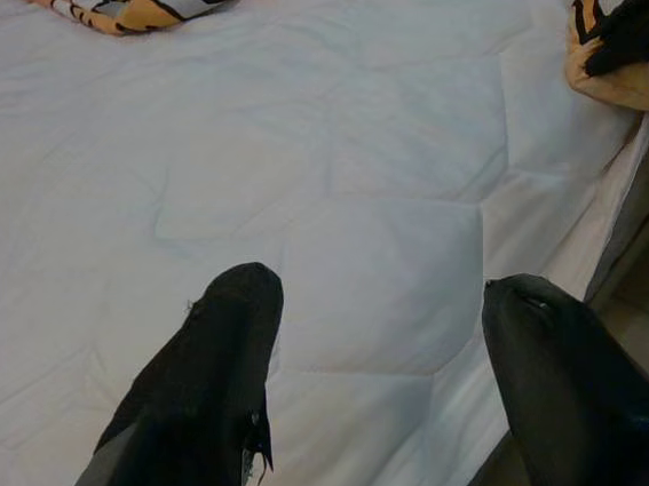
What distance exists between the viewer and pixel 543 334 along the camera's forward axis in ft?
0.246

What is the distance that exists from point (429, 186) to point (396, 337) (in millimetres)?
92

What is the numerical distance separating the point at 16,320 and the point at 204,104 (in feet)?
0.627

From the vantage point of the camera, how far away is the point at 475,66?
0.305 metres

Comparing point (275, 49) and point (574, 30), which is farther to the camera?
point (275, 49)

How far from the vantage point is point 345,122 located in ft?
1.005

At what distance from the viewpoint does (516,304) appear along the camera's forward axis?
85 millimetres

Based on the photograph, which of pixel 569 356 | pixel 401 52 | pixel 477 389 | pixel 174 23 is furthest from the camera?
pixel 174 23

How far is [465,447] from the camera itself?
251 millimetres

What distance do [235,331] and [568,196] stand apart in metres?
0.272

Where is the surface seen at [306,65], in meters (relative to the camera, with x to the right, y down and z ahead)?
(-0.013, -0.129, 0.345)

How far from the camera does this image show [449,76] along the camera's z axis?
0.306 meters

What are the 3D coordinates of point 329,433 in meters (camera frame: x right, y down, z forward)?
(0.002, 0.095, 0.231)

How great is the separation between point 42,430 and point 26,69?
36.5cm

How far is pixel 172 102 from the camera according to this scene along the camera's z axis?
0.366 m

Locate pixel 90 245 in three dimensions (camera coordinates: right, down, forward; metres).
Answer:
(-0.151, 0.002, 0.309)

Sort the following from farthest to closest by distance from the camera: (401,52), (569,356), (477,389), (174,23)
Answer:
1. (174,23)
2. (401,52)
3. (477,389)
4. (569,356)

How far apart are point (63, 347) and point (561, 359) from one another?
0.908ft

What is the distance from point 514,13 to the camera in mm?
316

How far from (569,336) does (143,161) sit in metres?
0.324

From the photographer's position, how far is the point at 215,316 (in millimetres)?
78

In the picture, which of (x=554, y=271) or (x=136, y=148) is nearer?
(x=554, y=271)

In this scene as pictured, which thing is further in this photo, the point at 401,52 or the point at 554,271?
the point at 401,52
